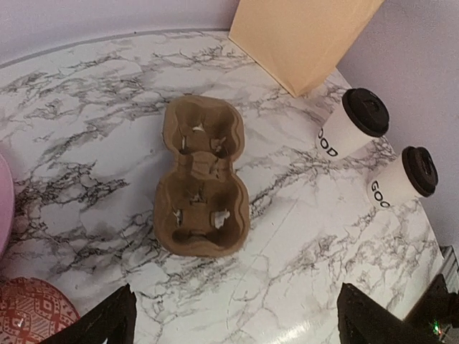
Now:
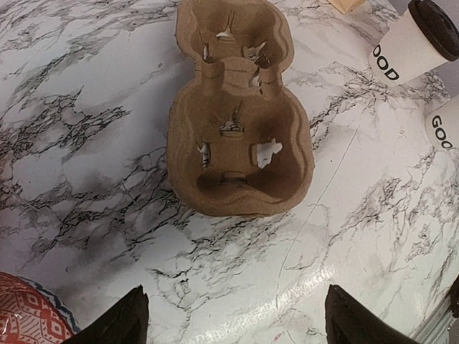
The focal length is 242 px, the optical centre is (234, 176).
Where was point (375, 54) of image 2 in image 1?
[319, 136]
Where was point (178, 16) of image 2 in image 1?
[165, 116]
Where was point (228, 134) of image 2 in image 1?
[195, 204]
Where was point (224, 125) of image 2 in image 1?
[193, 197]
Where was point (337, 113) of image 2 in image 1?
[280, 188]
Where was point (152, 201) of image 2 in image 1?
[141, 245]
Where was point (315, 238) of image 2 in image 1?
[257, 279]
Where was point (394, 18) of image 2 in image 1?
hidden
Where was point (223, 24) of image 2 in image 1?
[197, 120]
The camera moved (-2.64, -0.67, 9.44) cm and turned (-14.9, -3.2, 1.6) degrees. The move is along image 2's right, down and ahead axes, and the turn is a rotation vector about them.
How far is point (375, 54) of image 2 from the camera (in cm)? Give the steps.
Match in image 1: (319, 136)
Lens distortion: too large to triangulate
Estimated depth: about 26.0 cm
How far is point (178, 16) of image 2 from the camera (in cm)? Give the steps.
Match in image 1: (165, 116)
Lens distortion: too large to triangulate
Estimated depth: about 17.4 cm
